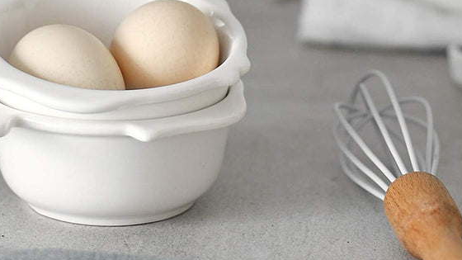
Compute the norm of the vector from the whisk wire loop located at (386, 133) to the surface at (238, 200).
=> Around 0.083 m.
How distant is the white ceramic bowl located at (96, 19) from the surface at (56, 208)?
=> About 0.106 m.
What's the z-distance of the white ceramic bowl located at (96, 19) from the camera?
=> The camera is 0.784 m from the white ceramic bowl located at (96, 19).
